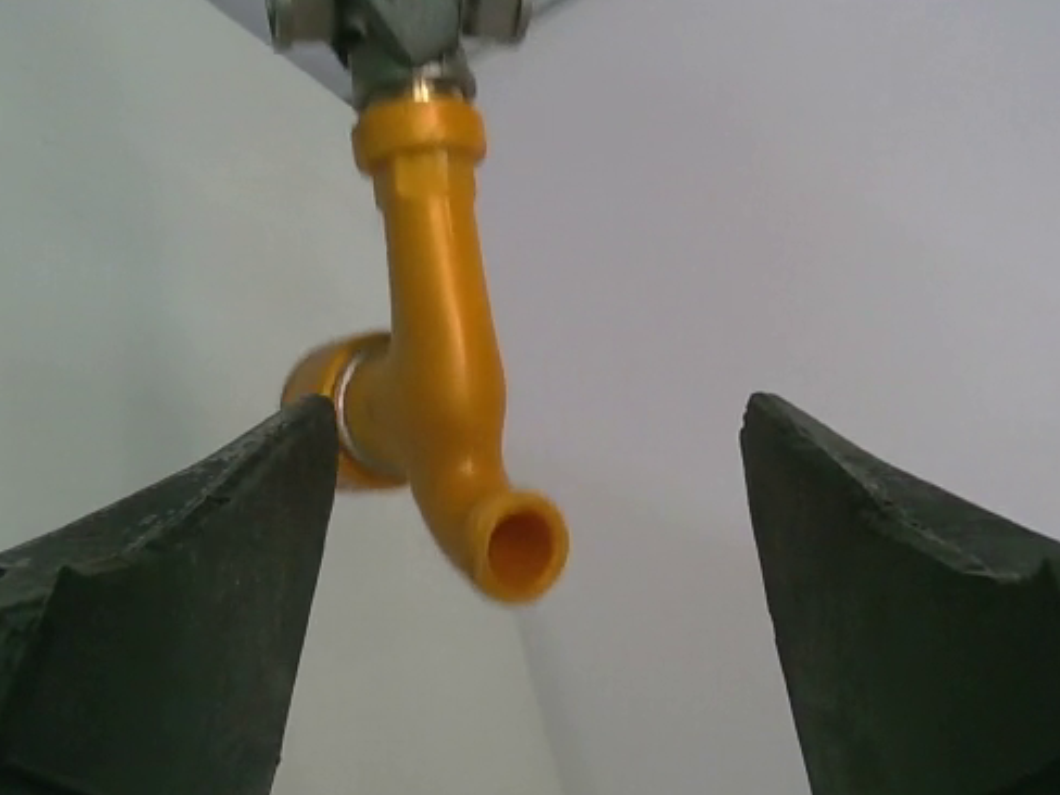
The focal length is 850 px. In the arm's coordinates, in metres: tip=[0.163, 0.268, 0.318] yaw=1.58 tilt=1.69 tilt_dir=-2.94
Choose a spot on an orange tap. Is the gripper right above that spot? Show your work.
Orange tap: at (437, 339)
Spot straight below the gripper: (462, 445)
Gap right in the picture ≈ -0.013 m
Gap up in the picture ≈ 0.016 m
Picture right, in the arm's axes = (cos(yaw), sin(yaw)) = (cos(1.58), sin(1.58)) = (-0.009, 1.000)
Picture up, in the arm's axes = (-sin(yaw), cos(yaw)) = (-1.000, -0.009)
Move = gap right × picture right + gap up × picture up = -0.013 × (-0.009, 1.000) + 0.016 × (-1.000, -0.009) = (-0.016, -0.013) m
Goal = tip + move = (0.163, 0.268) + (-0.016, -0.013) = (0.147, 0.255) m
Length of the move = √((-0.016)² + (-0.013)²) = 0.021 m
Lined up (within 0.02 m)? 0.021 ≥ 0.02, so no
